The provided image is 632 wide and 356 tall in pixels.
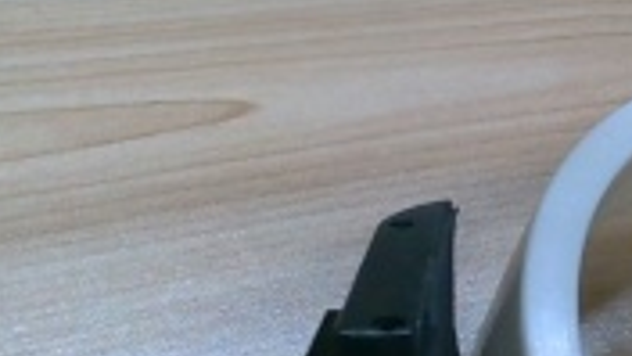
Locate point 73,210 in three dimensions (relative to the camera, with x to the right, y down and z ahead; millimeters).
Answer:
(-34, 5, 123)

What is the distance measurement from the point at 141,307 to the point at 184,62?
0.045m

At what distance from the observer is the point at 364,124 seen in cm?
13.2

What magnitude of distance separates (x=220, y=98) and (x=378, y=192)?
0.031 meters

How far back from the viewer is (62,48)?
0.141 meters

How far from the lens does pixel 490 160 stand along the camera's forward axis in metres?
0.127

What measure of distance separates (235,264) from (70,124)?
0.036 metres

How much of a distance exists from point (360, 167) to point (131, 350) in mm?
43

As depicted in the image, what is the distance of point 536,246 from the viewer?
0.070 metres

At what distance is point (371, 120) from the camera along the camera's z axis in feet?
0.433

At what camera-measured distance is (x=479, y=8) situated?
14.7 centimetres

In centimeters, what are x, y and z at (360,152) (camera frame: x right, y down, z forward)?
(0.8, -0.4, 12.8)

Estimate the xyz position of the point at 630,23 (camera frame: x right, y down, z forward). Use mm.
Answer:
(61, -31, 146)

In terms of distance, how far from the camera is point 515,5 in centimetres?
14.8

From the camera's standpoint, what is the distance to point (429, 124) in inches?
5.18

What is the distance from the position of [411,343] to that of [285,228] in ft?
0.178

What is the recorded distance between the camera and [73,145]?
0.130 meters

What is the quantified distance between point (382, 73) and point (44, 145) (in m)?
0.054
